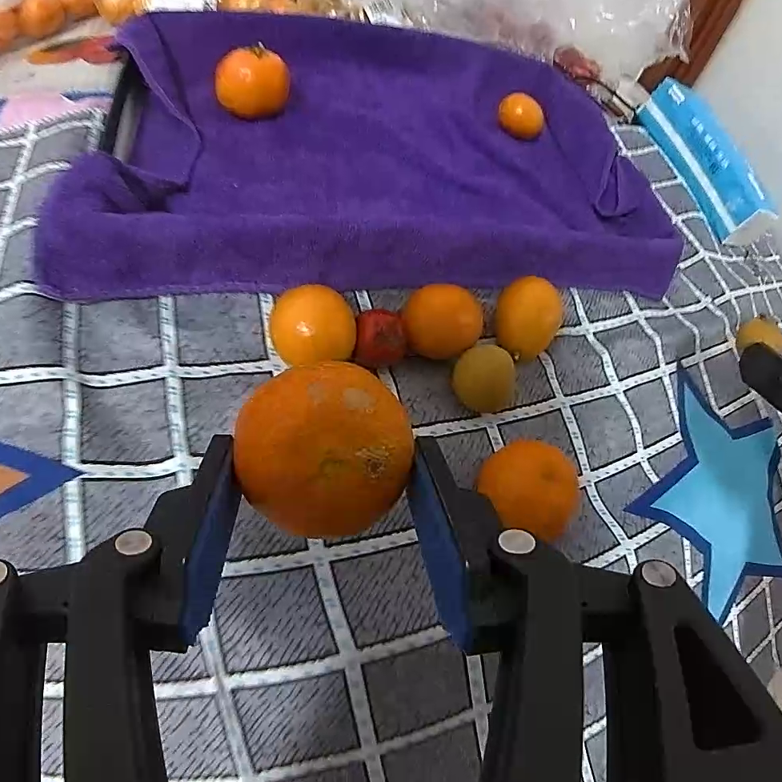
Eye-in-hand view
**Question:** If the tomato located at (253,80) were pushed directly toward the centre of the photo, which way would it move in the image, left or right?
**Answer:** right

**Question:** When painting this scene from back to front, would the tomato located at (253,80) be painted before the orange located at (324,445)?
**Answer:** yes

